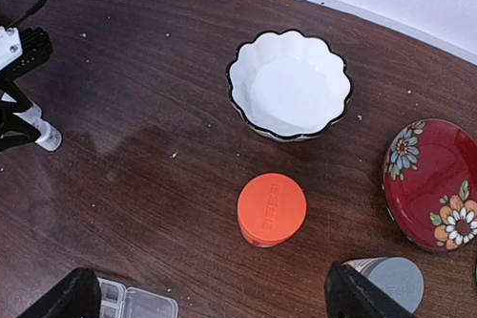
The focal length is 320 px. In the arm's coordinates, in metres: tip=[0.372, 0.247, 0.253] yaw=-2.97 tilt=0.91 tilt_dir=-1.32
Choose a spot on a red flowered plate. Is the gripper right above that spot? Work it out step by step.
Red flowered plate: pixel (436, 179)
Where the gripper would land: (238, 278)
Gap right in the image ≈ 0.239 m
Gap up in the image ≈ 0.081 m
Image right, in the arm's axes = (cos(yaw), sin(yaw)) = (cos(-2.97), sin(-2.97)) = (-0.985, -0.171)
Image up, in the arm's axes = (-sin(yaw), cos(yaw)) = (0.171, -0.985)
Move = gap right × image right + gap up × image up = 0.239 × (-0.985, -0.171) + 0.081 × (0.171, -0.985) = (-0.222, -0.121) m
Goal = tip + move = (0.372, 0.247) + (-0.222, -0.121) = (0.150, 0.126) m
Length of the move = √((-0.222)² + (-0.121)²) = 0.253 m
Lined up (within 0.02 m)? 0.253 ≥ 0.02, so no
